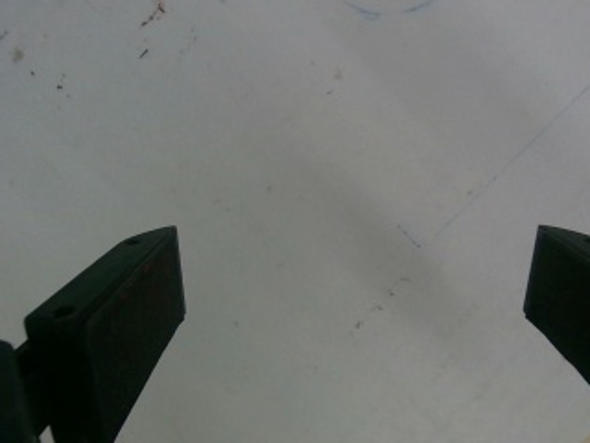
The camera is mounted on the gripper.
Measured from the camera, the surface at 537,416 is 17.4 centimeters away.
Relative to the camera, the surface at 395,95 sits at a depth of 16.9 centimeters.
The surface at 458,353 has a depth from the camera of 17.6 centimeters.
The 3D distance between the surface at 235,222 and the surface at 458,353 comes to 11.7 centimeters.
The camera sees the surface at 235,222 at a depth of 18.3 centimeters.
The camera depth at the surface at 281,222 is 18.0 centimeters.
The range from the camera to the surface at 30,124 is 18.8 centimeters.
The estimated distance from the surface at 395,95 to the surface at 266,71 is 5.7 centimeters.
